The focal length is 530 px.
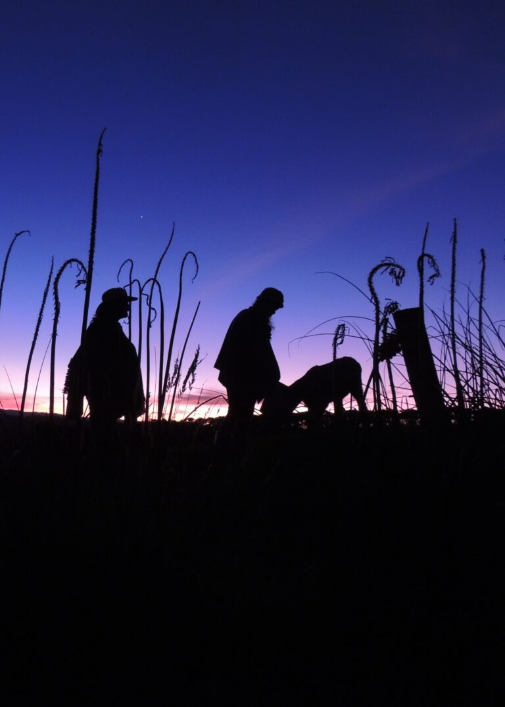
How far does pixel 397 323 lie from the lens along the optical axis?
316 cm

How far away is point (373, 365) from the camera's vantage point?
262 cm

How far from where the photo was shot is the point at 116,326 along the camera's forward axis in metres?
4.59

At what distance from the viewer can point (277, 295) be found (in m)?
5.71

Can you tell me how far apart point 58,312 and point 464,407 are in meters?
1.94

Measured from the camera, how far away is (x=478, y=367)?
283cm

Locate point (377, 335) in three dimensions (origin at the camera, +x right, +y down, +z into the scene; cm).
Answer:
(60, -9, 253)

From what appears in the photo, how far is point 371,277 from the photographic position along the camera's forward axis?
2729mm

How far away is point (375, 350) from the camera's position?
2.58 m

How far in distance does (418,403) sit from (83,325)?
190 cm

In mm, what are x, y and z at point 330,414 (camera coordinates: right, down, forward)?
(444, 348, 3004)

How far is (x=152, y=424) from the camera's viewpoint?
2.11 metres

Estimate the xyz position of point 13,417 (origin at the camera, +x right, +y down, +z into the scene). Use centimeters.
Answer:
(-139, 38, 307)

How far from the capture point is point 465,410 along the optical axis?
261 centimetres
